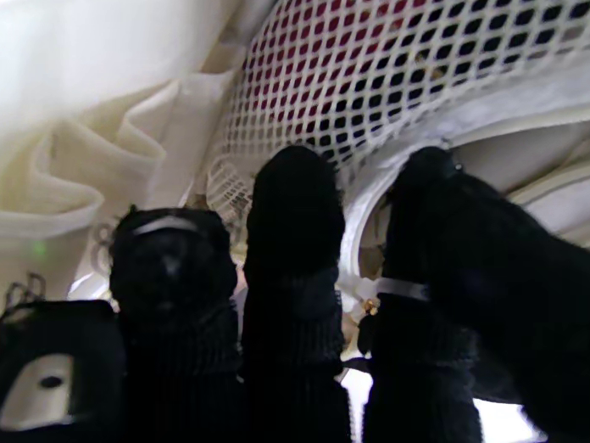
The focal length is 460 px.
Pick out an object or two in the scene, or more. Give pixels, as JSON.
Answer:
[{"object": "white mesh pocket", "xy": [442, 19]}]

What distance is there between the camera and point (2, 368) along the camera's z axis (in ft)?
0.21

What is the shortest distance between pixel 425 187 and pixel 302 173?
0.03 m

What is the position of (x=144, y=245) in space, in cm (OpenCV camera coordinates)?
(-2.5, 0.4, 7.6)

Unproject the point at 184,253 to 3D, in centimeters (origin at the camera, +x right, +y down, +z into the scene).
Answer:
(-1.9, 0.5, 7.7)

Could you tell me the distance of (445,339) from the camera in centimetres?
10.4

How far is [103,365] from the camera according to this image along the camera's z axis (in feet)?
0.22

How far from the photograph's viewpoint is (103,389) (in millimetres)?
65

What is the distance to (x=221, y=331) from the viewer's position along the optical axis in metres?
0.08

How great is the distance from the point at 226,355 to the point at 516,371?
0.155 ft

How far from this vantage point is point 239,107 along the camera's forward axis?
0.13 m

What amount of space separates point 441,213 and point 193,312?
1.86 inches

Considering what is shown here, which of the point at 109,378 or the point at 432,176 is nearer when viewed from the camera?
the point at 109,378

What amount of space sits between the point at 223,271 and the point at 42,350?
0.104ft

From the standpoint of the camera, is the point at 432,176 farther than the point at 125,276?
Yes

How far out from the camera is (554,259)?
0.227ft

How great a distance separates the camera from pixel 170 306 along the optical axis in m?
0.08
